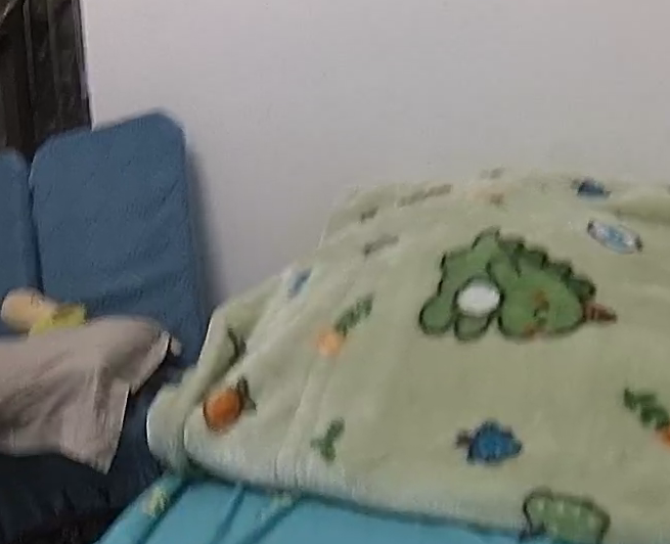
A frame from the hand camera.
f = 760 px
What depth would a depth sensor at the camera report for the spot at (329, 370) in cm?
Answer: 77 cm
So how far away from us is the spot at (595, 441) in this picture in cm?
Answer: 60 cm
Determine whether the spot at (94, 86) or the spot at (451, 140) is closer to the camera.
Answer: the spot at (451, 140)
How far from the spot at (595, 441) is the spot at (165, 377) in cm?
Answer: 80 cm
